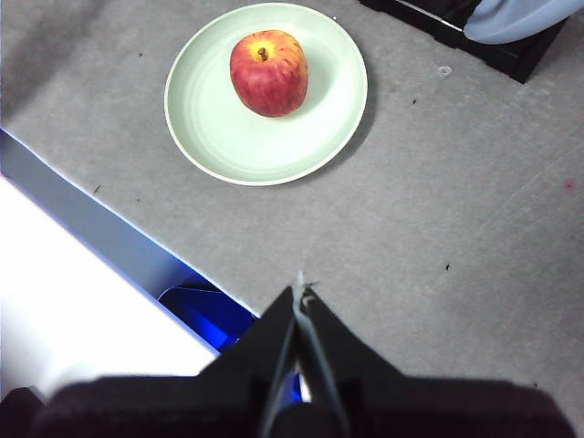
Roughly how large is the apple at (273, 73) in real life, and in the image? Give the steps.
Physical span ≈ 7.0 cm
Edges: (230, 73), (307, 73)
Span in the image = 307 − 230 = 77 px
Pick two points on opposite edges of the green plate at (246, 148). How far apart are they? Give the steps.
Physical span ≈ 19.9 cm
Edges: (165, 93), (366, 93)
Span in the image = 366 − 165 = 201 px
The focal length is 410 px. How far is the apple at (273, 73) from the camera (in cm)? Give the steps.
Distance = focal length × physical span / span in the image = 410 × 7.0 / 77 = 37.3 cm
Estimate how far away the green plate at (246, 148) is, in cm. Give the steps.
Distance = focal length × physical span / span in the image = 410 × 19.9 / 201 = 40.6 cm
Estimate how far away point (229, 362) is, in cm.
8.3
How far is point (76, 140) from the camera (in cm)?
43.8
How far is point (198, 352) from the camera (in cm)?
36.8
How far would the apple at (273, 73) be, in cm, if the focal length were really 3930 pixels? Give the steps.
Distance = focal length × physical span / span in the image = 3930 × 7.0 / 77 = 357.3 cm
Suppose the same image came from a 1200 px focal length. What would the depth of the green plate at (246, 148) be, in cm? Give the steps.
Distance = focal length × physical span / span in the image = 1200 × 19.9 / 201 = 118.8 cm
